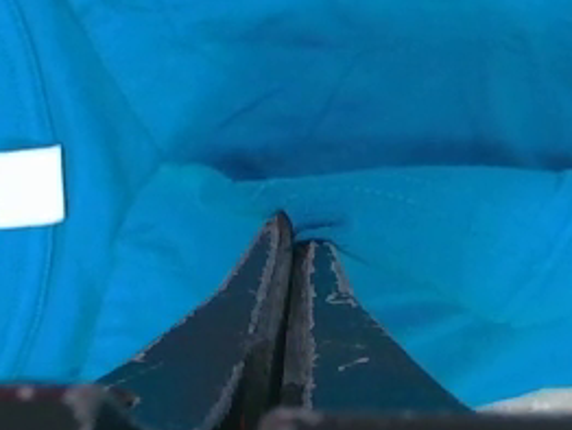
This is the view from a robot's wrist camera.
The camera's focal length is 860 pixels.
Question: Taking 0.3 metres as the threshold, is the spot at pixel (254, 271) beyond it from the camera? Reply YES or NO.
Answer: NO

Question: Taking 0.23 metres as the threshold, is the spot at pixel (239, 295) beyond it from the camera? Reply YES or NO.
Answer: NO

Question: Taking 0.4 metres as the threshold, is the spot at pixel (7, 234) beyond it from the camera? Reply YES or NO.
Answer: NO

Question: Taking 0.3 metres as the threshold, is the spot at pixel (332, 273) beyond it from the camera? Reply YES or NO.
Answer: NO

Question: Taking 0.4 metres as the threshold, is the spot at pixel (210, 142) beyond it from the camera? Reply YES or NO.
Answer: NO

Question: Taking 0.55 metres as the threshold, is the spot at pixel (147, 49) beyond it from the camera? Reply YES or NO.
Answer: NO

